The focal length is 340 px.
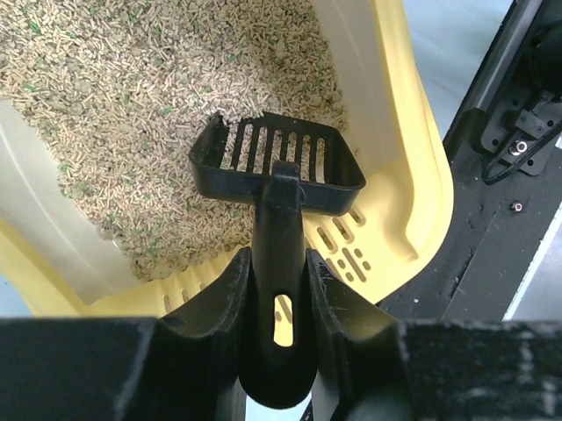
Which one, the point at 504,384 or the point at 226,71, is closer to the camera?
the point at 504,384

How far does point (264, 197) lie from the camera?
0.506 ft

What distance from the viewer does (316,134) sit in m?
0.260

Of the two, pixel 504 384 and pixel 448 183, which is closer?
pixel 504 384

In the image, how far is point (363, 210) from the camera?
0.219m

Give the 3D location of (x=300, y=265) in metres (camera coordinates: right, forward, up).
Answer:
(0.006, 0.126, -0.019)

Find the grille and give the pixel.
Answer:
(347, 254)

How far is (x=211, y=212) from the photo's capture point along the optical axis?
279 mm

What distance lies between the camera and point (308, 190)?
18.3 centimetres

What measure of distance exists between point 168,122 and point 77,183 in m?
0.090

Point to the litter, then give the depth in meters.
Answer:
[133, 105], 0.267 meters

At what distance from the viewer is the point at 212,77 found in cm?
26.8

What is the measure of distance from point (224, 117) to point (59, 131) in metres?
0.136

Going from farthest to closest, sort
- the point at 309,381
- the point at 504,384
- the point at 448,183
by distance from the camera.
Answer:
the point at 448,183, the point at 309,381, the point at 504,384

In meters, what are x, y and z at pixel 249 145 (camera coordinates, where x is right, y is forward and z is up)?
(-0.025, 0.250, 0.050)

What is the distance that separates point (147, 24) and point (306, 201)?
19.3 centimetres

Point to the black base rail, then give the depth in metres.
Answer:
[518, 149], 0.304 metres

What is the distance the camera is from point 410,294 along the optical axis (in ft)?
1.043

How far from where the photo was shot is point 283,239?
0.135 meters

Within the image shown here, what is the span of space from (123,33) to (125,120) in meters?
0.064
